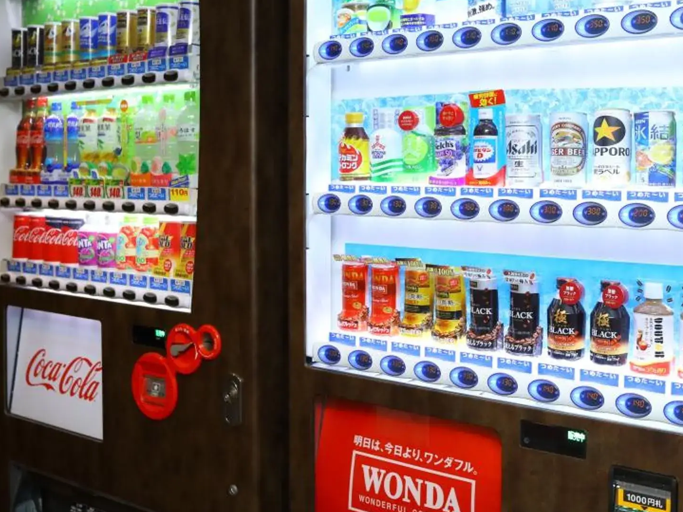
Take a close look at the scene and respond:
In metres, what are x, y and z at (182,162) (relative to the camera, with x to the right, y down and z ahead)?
(-0.44, -0.27, 2.30)

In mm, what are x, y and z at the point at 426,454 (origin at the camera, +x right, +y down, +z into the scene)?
(188, 425, 1769)

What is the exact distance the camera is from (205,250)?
2.09 meters

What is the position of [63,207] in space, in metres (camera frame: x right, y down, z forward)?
(-0.83, -0.15, 2.51)

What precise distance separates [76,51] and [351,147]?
115 cm

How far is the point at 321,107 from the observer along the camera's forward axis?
191cm

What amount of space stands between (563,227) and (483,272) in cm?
21

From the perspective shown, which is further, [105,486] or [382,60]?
[105,486]

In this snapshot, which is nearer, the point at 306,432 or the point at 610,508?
the point at 610,508

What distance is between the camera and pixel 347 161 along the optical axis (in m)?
1.88

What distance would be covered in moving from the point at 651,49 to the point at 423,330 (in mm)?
783

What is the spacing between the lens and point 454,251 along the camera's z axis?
1798 mm

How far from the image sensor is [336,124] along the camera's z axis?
6.33 ft

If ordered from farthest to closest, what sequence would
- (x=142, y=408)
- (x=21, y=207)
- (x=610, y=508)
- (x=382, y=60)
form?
(x=21, y=207)
(x=142, y=408)
(x=382, y=60)
(x=610, y=508)

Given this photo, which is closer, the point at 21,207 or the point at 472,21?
the point at 472,21

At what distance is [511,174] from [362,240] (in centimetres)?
46

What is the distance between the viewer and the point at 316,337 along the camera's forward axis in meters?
1.94

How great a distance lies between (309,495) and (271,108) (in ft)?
3.06

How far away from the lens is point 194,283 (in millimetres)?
2121

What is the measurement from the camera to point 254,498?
2.05 meters

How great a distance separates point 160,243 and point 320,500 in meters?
0.87

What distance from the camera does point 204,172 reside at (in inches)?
81.6

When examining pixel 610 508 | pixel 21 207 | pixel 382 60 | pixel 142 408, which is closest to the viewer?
pixel 610 508
